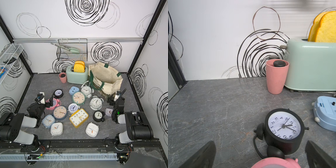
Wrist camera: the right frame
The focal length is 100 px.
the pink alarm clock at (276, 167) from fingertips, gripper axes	Right: 1.0 inches; down: 3.6 inches; forward: 1.1 inches.
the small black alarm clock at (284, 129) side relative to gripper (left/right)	Right.
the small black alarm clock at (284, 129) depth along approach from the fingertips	3.7 inches.
